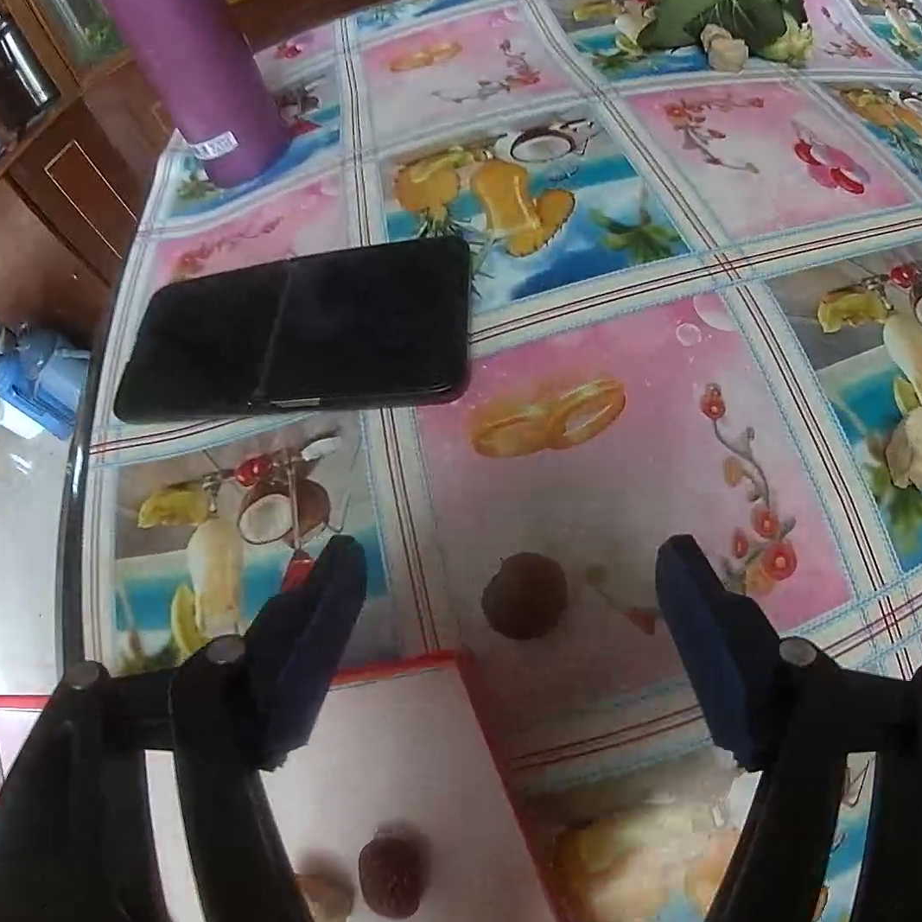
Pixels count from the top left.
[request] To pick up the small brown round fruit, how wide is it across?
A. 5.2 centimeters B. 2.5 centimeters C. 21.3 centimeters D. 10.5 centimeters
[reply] B
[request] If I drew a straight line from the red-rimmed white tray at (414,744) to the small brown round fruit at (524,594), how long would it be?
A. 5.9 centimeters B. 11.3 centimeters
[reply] A
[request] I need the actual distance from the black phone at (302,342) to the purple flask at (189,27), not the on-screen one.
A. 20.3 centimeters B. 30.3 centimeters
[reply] A
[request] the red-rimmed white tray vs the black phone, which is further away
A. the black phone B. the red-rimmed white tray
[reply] A
